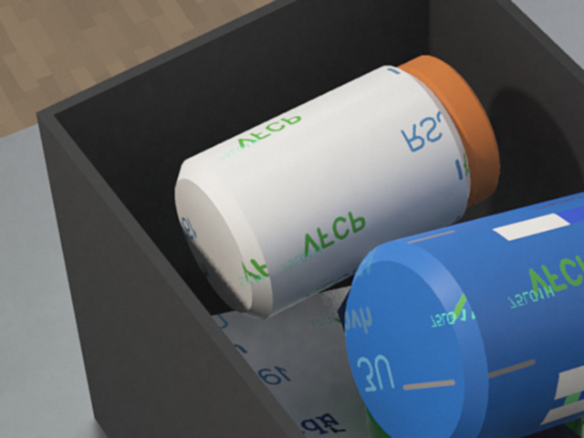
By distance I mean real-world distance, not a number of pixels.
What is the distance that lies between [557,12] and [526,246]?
45.8 centimetres

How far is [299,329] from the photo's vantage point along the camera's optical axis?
96.4cm

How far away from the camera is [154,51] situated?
7.612 feet

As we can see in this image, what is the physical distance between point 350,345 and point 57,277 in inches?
12.85

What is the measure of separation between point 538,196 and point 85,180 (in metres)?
0.220

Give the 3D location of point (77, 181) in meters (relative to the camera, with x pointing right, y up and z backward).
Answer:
(-0.088, 0.015, -0.844)

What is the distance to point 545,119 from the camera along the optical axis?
0.896 metres

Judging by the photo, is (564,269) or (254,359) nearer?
(564,269)

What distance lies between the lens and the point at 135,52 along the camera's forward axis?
232.0 centimetres

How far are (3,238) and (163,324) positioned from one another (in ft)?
0.959

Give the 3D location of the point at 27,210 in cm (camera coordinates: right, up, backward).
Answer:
(-14.2, 0.5, -111.0)

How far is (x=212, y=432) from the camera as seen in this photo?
0.836 metres

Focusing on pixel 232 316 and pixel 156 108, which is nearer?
pixel 156 108

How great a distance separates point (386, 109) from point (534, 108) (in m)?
0.091

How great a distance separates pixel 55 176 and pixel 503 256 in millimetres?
217

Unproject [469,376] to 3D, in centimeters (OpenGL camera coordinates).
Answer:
(6.3, -5.6, -73.1)

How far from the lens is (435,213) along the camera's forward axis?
0.849 metres

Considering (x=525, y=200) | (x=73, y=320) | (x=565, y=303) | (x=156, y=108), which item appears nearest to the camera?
(x=565, y=303)

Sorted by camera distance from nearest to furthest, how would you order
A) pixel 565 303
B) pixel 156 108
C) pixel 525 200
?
pixel 565 303, pixel 156 108, pixel 525 200

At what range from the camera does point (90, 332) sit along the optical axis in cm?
94.5

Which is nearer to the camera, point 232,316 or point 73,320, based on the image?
point 232,316

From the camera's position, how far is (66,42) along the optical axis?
2335 mm

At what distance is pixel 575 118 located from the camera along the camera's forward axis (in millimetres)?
871
